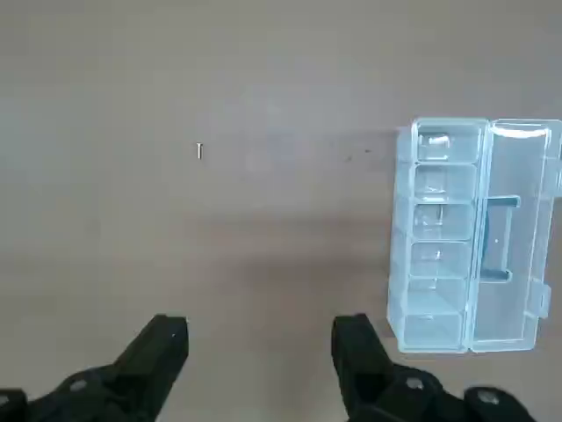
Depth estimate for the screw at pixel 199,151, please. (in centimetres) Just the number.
58.1
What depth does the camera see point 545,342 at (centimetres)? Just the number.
62.6
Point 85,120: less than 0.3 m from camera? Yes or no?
no
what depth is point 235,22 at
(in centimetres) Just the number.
54.9
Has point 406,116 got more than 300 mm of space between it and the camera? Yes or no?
yes
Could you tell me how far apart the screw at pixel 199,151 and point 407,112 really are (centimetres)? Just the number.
35.6
